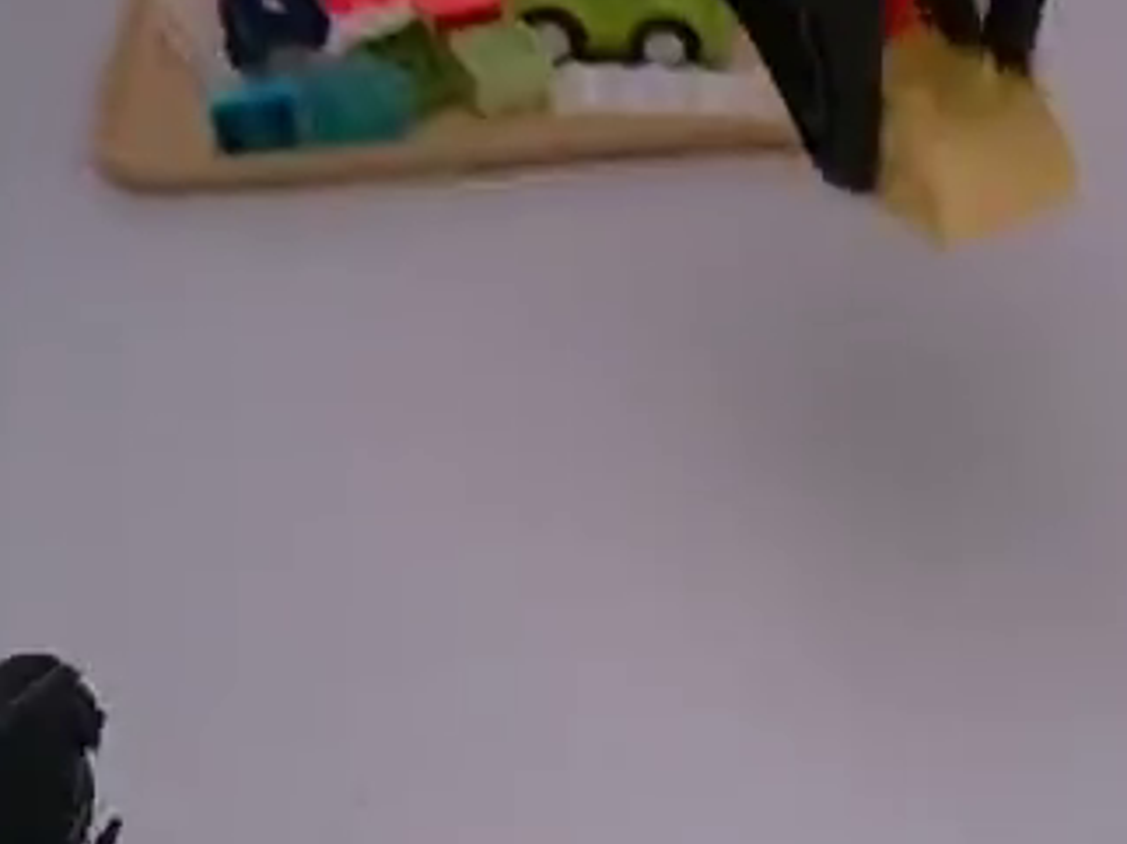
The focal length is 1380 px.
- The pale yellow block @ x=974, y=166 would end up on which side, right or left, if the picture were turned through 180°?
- left
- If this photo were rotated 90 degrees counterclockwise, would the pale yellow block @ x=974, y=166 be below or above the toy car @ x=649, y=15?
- above
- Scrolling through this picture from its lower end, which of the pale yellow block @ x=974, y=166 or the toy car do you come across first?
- the pale yellow block
